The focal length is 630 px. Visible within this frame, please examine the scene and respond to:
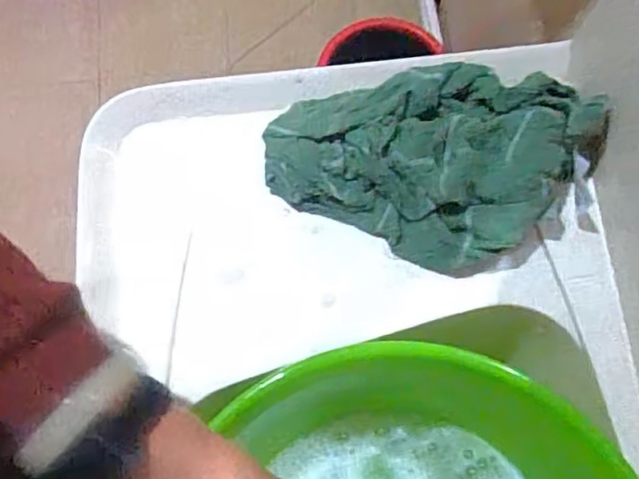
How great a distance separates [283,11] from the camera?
1.53 meters

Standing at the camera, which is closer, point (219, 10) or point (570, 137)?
point (570, 137)

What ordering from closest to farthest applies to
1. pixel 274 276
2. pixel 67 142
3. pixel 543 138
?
pixel 543 138 < pixel 274 276 < pixel 67 142

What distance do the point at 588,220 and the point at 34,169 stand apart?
1541mm

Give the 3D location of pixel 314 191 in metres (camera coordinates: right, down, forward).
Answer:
(-0.004, -0.037, 0.484)

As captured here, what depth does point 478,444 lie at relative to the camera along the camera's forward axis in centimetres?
54.7

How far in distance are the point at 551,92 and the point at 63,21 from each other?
55.55 inches

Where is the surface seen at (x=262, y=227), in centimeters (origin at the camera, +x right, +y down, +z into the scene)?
(-4.6, -0.9, 51.0)

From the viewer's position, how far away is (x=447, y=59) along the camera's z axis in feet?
1.66

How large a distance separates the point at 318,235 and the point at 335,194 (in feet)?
0.12

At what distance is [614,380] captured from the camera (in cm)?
45.8

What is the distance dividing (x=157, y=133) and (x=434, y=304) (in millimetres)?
262

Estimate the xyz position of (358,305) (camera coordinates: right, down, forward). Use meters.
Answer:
(0.030, 0.050, 0.487)

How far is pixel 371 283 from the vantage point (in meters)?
0.49

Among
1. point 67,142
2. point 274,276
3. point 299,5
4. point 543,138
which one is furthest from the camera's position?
point 67,142

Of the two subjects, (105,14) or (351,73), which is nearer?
(351,73)

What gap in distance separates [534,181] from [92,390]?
323mm

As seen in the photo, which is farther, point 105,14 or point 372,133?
point 105,14

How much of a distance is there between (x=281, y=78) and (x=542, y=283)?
10.23 inches

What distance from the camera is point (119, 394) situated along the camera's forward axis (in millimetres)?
323

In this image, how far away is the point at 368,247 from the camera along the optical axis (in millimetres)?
490

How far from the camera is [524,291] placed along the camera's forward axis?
476 millimetres

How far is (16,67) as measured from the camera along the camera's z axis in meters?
1.56
